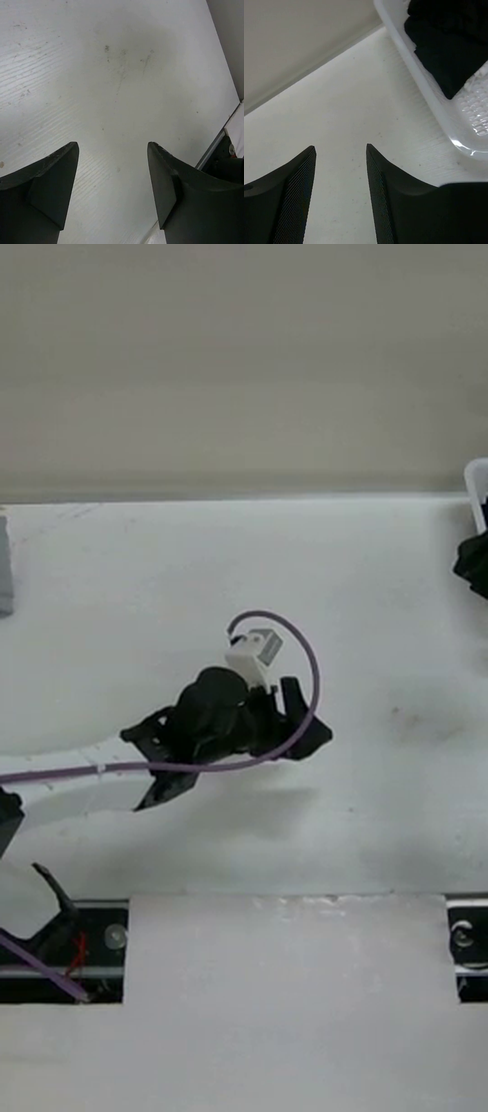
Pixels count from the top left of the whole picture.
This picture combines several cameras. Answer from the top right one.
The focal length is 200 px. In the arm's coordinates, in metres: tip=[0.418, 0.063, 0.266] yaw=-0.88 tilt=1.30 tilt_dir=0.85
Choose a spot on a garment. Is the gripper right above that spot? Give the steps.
Garment: pixel (447, 46)
Where the gripper would land: (415, 179)
Error right in the image ≈ 0.094 m
Error up in the image ≈ 0.202 m
Image right, in the arm's axes = (cos(yaw), sin(yaw)) = (cos(-0.88), sin(-0.88)) = (0.637, -0.771)
Image up, in the arm's axes = (-sin(yaw), cos(yaw)) = (0.771, 0.637)
Move = error right × image right + error up × image up = 0.094 × (0.637, -0.771) + 0.202 × (0.771, 0.637) = (0.216, 0.056) m
New position = tip + move = (0.418, 0.063) + (0.216, 0.056) = (0.634, 0.119) m
Distance to move = √(0.216² + 0.056²) = 0.223 m
Lined up (within 0.02 m)? 0.223 ≥ 0.02, so no
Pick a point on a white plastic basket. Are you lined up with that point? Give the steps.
White plastic basket: pixel (439, 108)
Where the gripper would land: (415, 179)
Error right in the image ≈ 0.066 m
Error up in the image ≈ 0.073 m
Image right, in the arm's axes = (cos(yaw), sin(yaw)) = (cos(-0.88), sin(-0.88)) = (0.637, -0.771)
Image up, in the arm's axes = (-sin(yaw), cos(yaw)) = (0.771, 0.637)
Move = error right × image right + error up × image up = 0.066 × (0.637, -0.771) + 0.073 × (0.771, 0.637) = (0.098, -0.004) m
New position = tip + move = (0.418, 0.063) + (0.098, -0.004) = (0.516, 0.059) m
Distance to move = √(0.098² + (-0.004)²) = 0.098 m
Lined up (within 0.02 m)? 0.098 ≥ 0.02, so no
